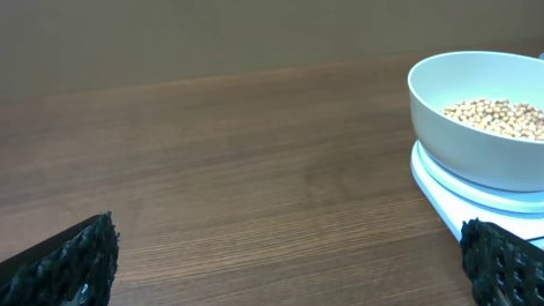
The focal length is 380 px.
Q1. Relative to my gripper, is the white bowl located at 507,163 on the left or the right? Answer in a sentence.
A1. For alignment with the white bowl located at 507,163, the direction of travel is right.

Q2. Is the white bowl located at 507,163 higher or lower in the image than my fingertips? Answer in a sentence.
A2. The white bowl located at 507,163 is higher in the image.

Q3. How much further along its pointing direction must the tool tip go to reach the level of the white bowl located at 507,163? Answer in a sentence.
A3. The forward distance from the fingertips along the tool axis to the white bowl located at 507,163 is 151 millimetres.

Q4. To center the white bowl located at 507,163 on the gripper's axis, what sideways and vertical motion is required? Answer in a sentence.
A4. The in-plane displacement from the gripper axis to the white bowl located at 507,163 amounts to 150 millimetres to the right and 82 millimetres down.

